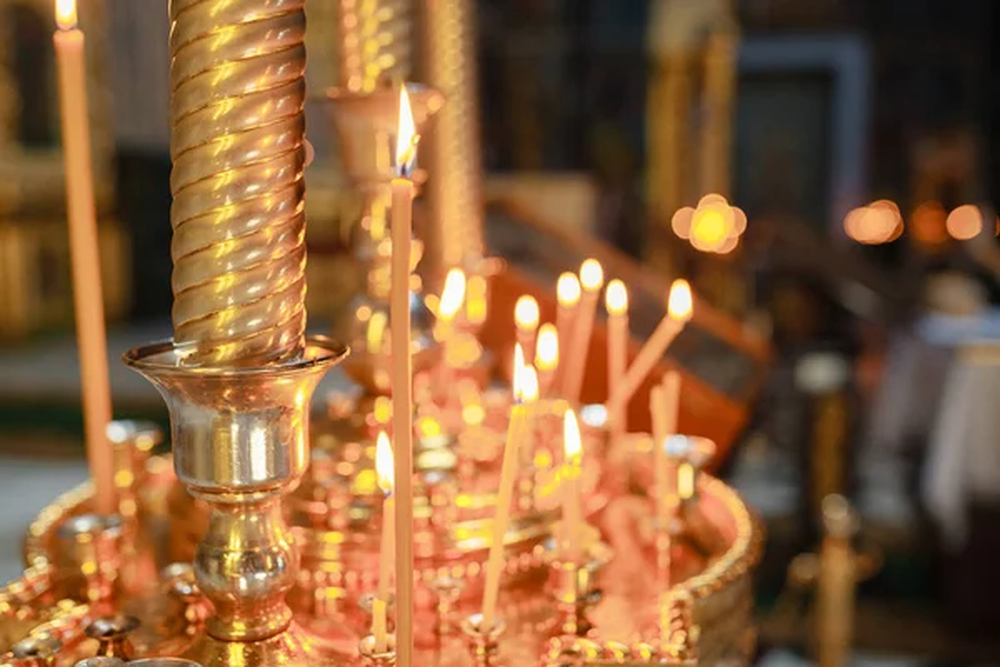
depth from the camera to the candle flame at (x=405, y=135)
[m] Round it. 0.56 metres
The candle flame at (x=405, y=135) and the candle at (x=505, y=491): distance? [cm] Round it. 15 centimetres
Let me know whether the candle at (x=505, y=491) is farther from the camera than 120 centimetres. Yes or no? no
